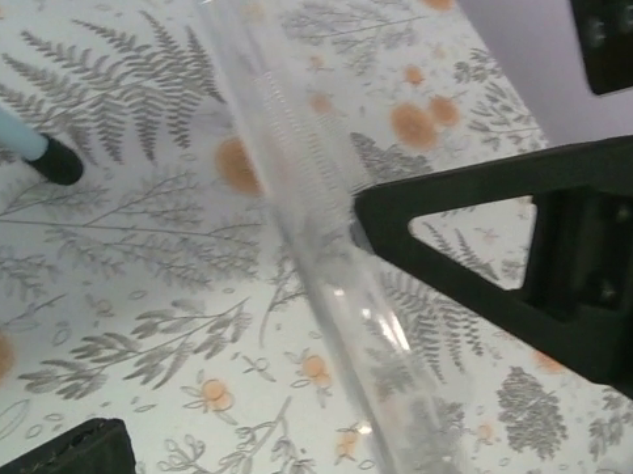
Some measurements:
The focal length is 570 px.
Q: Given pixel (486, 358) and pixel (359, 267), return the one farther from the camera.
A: pixel (486, 358)
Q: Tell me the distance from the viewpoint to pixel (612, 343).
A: 13.7 centimeters
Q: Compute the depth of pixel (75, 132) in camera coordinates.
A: 32.4 centimeters
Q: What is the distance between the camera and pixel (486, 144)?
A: 46.6 centimeters
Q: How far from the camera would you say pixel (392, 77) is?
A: 45.0 centimeters
